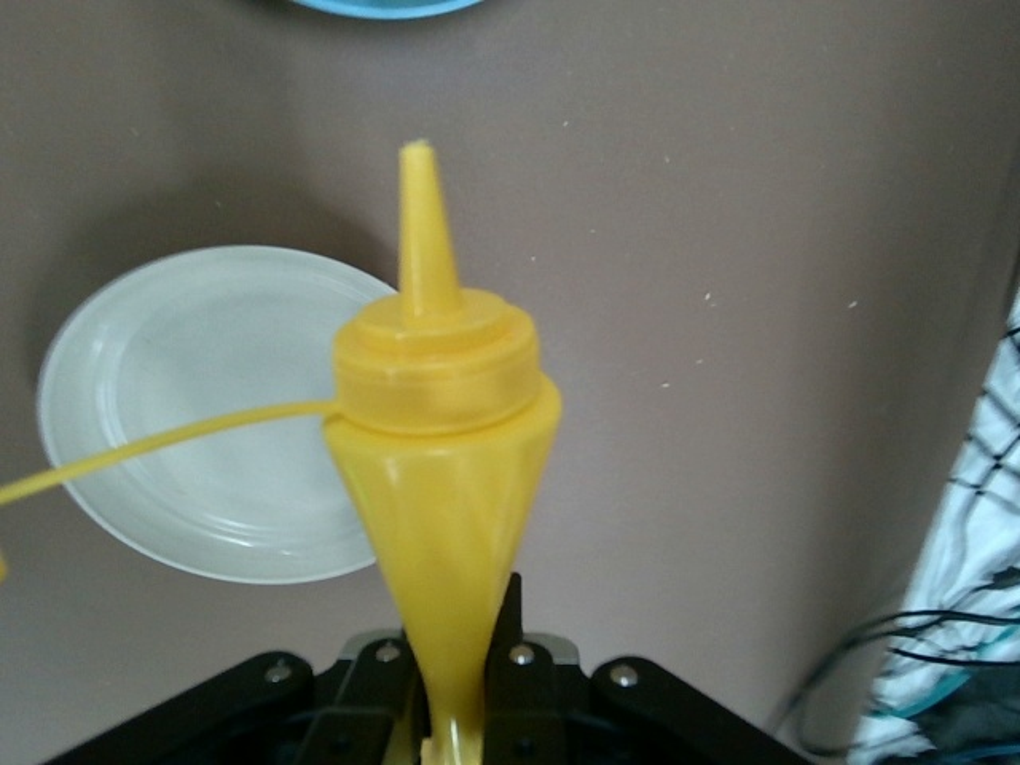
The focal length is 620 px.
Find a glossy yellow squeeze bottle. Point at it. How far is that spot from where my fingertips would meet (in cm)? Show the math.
Where the fingertips would meet: pixel (473, 609), depth ≈ 16.4 cm
Glossy yellow squeeze bottle: pixel (440, 429), depth ≈ 10.7 cm
Ahead = object depth - fingertip depth = 10.7 - 16.4 = -5.7 cm
Right of the fingertips ≈ -0.2 cm
Down from the fingertips ≈ -5.2 cm
Distance = sqrt(ahead^2 + right^2 + down^2) = sqrt((-5.7)^2 + (-0.2)^2 + (-5.2)^2) = 7.7 cm
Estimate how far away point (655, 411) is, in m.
0.379
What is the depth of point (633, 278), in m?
0.334
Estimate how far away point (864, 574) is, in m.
0.500
